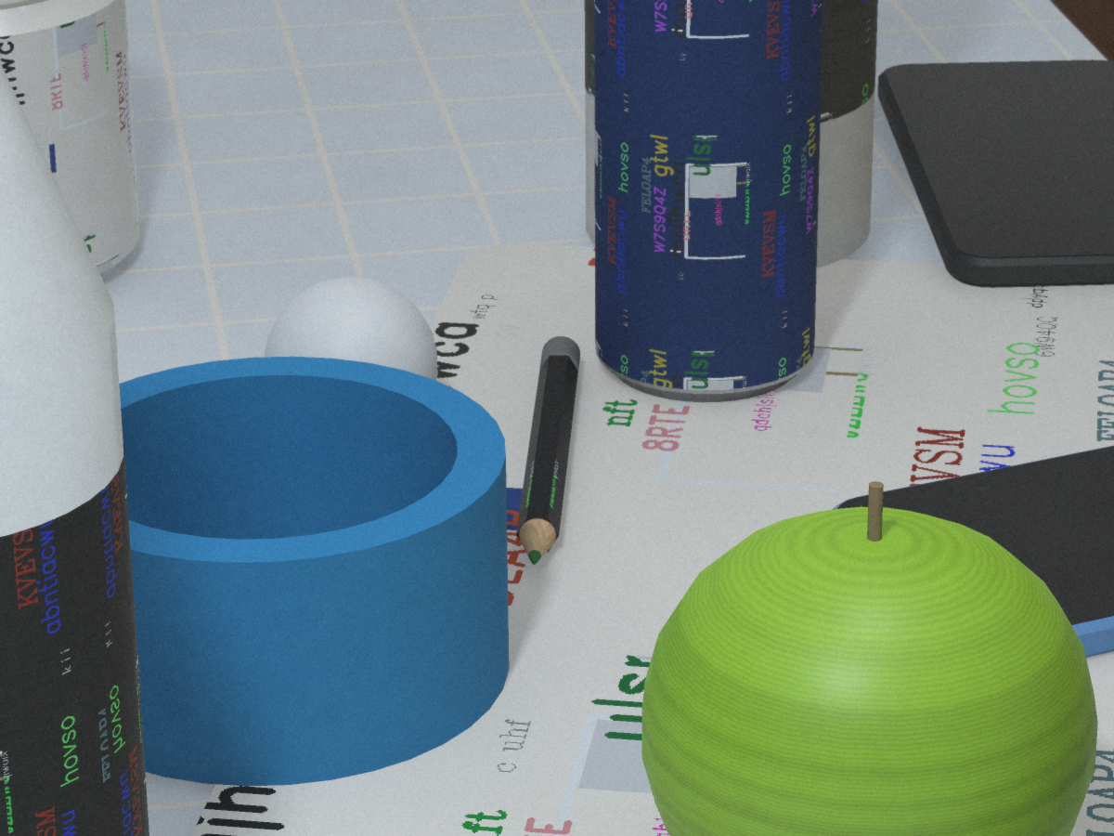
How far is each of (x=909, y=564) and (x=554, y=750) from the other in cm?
11.4

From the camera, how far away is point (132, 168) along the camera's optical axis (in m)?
0.899

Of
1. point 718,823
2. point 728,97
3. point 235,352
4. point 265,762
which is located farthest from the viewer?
point 235,352

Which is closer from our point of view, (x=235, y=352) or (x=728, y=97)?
(x=728, y=97)

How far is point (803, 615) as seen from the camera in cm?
58.1

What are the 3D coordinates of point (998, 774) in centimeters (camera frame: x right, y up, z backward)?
(7.3, -5.9, -57.6)

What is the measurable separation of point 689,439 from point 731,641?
222 mm

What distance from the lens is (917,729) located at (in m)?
0.571

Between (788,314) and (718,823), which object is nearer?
(718,823)

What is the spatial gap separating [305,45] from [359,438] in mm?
369

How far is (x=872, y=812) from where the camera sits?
1.878 feet

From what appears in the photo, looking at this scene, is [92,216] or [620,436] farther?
[92,216]

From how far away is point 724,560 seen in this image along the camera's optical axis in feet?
1.983

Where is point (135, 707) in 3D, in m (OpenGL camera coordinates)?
(-0.066, -0.045, -0.543)

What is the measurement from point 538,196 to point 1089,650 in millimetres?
292

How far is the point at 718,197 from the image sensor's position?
79.8cm

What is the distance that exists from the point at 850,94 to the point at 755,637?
33.0 cm

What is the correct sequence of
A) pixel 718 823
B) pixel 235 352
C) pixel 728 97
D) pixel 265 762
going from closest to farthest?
pixel 718 823 → pixel 265 762 → pixel 728 97 → pixel 235 352

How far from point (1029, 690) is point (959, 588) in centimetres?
2.1

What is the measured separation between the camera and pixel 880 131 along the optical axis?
0.998 m

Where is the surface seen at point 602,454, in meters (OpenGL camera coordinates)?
(0.010, -0.008, -0.798)

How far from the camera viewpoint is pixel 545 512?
75.2 centimetres

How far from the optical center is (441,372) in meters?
0.841
